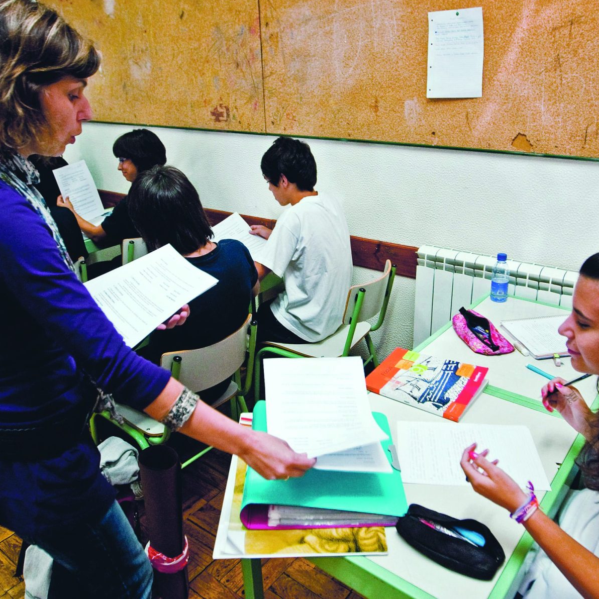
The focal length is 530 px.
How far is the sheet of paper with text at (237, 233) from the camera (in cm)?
253.9
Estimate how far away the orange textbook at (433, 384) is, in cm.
137.0
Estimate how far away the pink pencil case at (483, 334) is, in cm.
162.9
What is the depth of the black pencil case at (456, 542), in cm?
86.3
